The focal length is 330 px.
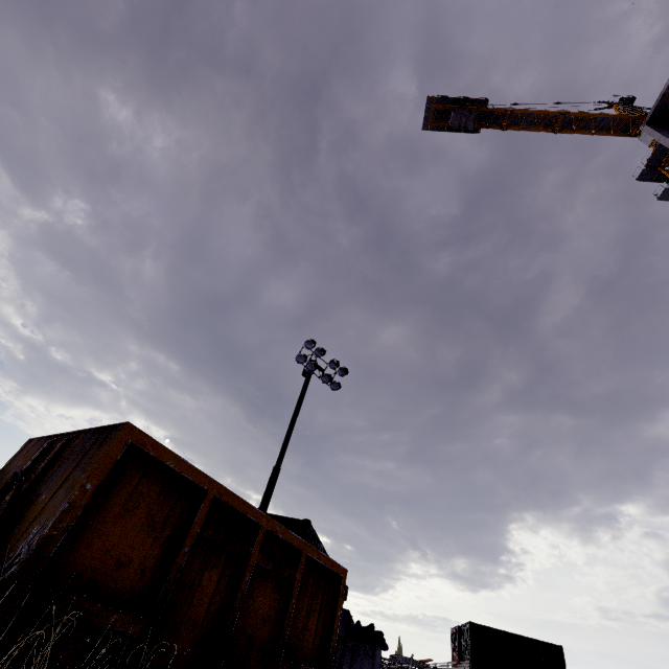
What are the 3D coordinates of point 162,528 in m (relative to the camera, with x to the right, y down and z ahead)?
(-1.37, 1.55, 2.67)

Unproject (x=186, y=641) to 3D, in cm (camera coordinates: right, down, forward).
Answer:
(-117, 242, 264)

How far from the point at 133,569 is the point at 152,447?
84 centimetres

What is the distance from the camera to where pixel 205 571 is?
2.89m

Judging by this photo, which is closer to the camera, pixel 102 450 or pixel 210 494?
pixel 102 450

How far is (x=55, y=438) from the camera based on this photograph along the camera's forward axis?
304 cm

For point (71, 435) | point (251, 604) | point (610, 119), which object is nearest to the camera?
point (71, 435)

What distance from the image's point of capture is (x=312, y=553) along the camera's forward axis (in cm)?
398

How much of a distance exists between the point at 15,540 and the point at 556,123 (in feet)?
164

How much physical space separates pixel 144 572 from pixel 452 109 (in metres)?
46.7

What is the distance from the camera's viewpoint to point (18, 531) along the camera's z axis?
221 centimetres

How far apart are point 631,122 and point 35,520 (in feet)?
173

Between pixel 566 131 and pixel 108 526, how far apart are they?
163 ft

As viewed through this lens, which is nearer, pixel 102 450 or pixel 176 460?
pixel 102 450

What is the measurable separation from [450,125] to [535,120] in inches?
373

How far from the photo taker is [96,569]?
88.7 inches

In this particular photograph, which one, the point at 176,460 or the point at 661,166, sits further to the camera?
the point at 661,166

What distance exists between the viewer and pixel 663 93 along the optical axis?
16797 mm

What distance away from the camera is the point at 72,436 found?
2.85 meters

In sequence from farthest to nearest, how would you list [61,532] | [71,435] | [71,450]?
[71,435] > [71,450] > [61,532]

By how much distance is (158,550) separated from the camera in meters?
2.61

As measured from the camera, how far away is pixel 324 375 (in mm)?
16375

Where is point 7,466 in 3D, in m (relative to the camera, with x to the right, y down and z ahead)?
(-3.11, 1.26, 3.18)
